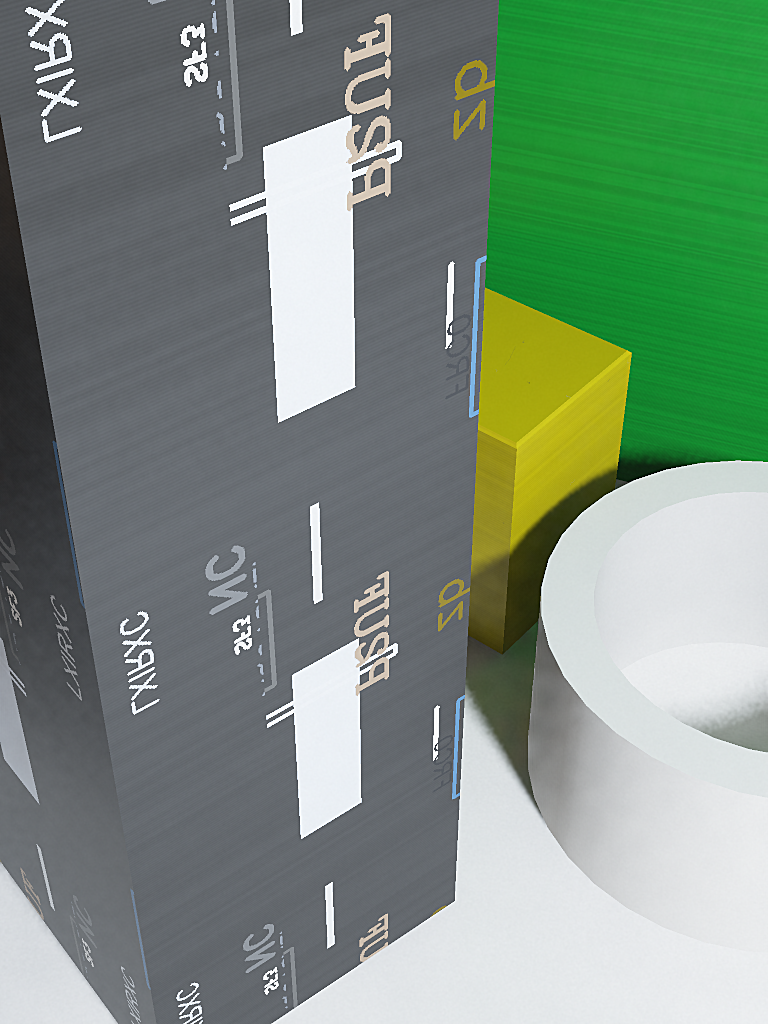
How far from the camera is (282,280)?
0.21m

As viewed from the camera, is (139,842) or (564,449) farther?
(564,449)

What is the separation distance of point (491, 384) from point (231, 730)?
133mm

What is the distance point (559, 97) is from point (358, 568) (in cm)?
16.5

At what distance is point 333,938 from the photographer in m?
0.31

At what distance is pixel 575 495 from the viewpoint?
38.2 centimetres

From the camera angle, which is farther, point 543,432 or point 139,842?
point 543,432

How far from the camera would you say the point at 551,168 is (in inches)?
15.20

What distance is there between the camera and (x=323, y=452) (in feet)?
0.77

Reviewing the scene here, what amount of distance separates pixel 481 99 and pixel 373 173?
1.9 cm

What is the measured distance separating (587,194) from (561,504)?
7.5cm

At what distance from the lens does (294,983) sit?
0.31 metres

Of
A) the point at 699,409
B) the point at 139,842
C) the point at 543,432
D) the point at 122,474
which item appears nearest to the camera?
the point at 122,474

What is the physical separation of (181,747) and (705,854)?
0.381ft

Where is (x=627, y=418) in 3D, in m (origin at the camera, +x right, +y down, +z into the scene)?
(0.063, -0.024, 0.424)

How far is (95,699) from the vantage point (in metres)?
0.23

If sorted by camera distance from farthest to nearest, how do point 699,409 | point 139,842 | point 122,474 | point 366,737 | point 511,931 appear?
1. point 699,409
2. point 511,931
3. point 366,737
4. point 139,842
5. point 122,474

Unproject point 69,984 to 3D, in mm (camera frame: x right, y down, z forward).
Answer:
(-62, 94, 322)

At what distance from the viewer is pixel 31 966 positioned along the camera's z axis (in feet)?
1.07

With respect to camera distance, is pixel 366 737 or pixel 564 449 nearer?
pixel 366 737

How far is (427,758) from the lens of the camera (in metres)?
0.30

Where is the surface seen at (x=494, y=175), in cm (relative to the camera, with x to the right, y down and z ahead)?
(2.7, -8.1, 39.3)

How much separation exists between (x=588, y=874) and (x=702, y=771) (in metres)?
0.05
